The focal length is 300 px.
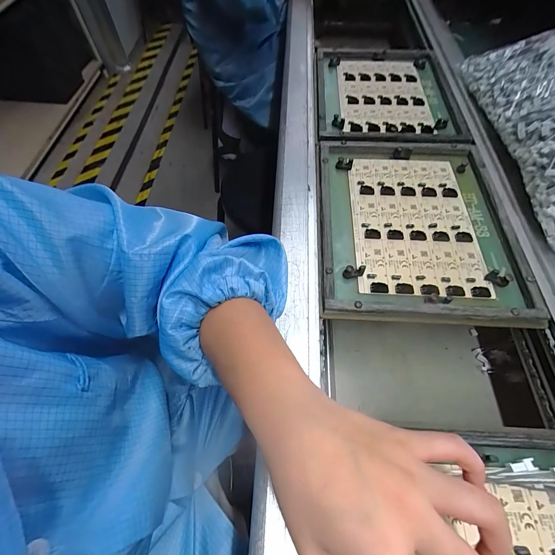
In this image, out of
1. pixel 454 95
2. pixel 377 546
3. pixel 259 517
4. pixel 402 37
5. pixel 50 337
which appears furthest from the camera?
pixel 402 37

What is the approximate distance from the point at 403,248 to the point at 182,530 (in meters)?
0.395

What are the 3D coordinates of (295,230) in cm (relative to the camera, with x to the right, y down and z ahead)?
(1.9, -4.9, 31.3)

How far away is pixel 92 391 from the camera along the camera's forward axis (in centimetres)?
23.9

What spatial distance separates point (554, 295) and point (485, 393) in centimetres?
13.1

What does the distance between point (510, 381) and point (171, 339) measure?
0.373m

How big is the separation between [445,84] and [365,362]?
441 millimetres

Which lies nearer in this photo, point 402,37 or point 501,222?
point 501,222

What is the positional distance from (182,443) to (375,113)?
503 millimetres

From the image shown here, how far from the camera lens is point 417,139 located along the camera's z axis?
1.291ft

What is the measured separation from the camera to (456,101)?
43.1 cm

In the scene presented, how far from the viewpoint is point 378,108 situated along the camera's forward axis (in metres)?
0.432

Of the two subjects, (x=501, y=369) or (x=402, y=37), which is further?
(x=402, y=37)

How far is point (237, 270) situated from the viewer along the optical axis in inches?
9.73

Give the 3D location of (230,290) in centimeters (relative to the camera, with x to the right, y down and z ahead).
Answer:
(-3.9, 1.1, 24.4)

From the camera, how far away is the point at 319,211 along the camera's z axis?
0.338 meters

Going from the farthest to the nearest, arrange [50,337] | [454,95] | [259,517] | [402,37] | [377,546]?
[402,37], [454,95], [50,337], [259,517], [377,546]

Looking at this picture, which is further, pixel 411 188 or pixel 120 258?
pixel 411 188

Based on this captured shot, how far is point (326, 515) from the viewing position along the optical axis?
0.497ft

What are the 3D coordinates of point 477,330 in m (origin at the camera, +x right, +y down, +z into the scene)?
(0.252, 0.066, 0.375)

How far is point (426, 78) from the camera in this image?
47.4cm

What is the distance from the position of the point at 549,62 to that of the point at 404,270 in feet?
1.027

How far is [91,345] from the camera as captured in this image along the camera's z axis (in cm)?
27.1
